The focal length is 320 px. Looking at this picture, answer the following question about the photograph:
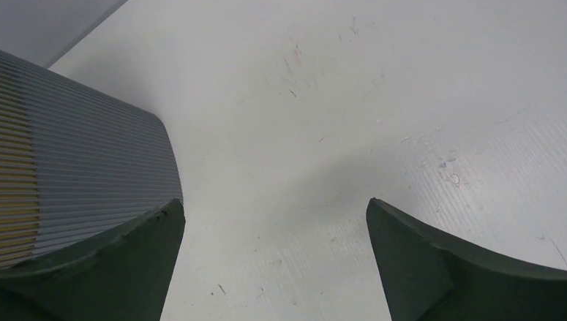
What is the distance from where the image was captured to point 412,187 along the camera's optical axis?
348mm

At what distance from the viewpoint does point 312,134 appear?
38.9 cm

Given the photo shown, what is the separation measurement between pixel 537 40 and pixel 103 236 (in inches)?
16.84

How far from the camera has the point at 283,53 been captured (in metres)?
0.416

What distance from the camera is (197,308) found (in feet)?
1.324

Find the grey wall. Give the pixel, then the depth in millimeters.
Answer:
[69,180], 277 millimeters

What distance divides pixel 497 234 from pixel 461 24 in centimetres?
23.2

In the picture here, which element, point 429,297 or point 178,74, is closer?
point 429,297

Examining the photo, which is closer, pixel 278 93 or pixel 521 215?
pixel 521 215

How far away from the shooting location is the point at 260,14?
0.436 meters

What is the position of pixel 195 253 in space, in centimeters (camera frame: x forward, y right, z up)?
(41.4, -12.0, -12.5)

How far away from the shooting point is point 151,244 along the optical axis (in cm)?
10.9

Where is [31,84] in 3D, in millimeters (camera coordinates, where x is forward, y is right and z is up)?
(271, -225, 68)

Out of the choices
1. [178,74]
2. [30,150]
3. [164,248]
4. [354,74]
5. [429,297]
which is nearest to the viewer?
[429,297]

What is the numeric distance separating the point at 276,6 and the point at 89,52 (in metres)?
0.335

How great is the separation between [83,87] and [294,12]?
10.75 inches

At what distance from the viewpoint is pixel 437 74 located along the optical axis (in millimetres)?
357

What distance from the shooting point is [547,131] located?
1.048 ft
